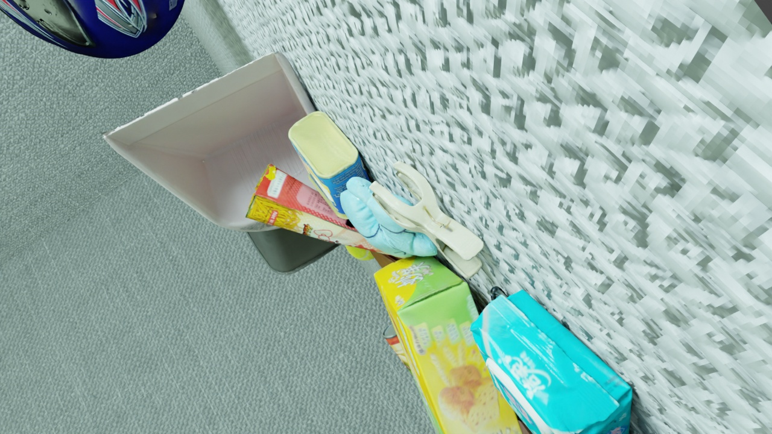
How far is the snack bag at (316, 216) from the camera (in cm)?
71.1
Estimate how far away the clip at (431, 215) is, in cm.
40.8
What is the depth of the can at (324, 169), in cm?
63.7
